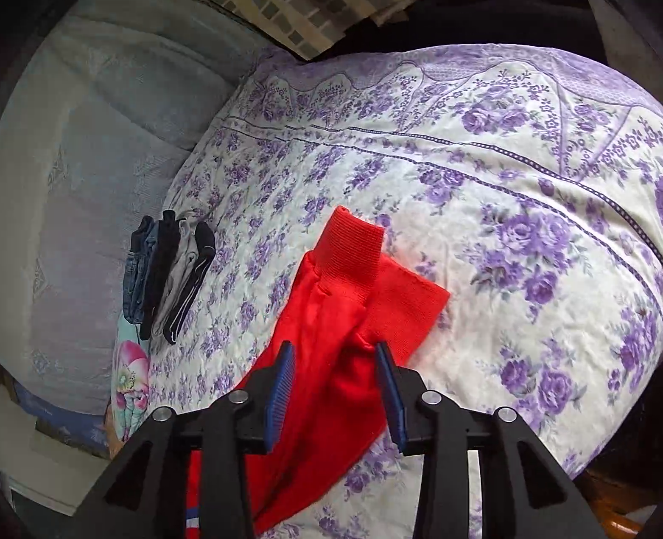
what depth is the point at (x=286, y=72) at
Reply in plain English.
Measured from the camera, the point at (x=286, y=72) is 489 mm away.

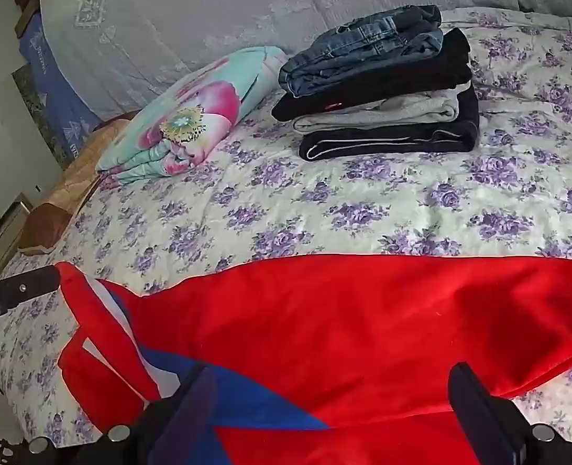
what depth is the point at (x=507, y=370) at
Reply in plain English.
Measured from the camera, the point at (x=507, y=370) is 168 mm away.

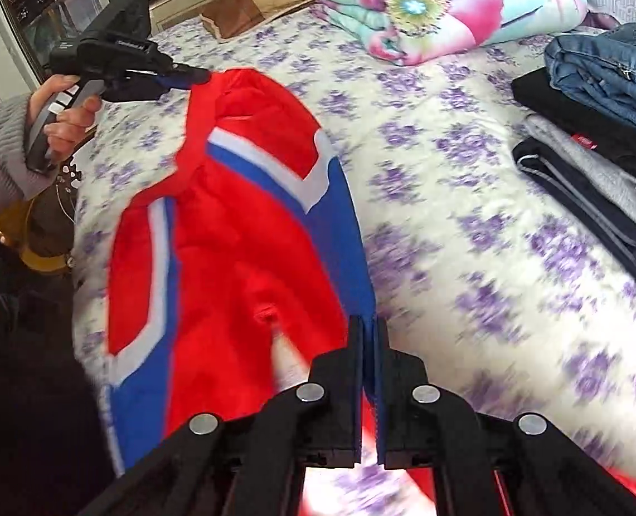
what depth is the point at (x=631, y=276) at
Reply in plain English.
Measured from the camera, the point at (x=631, y=276) is 208 mm away.

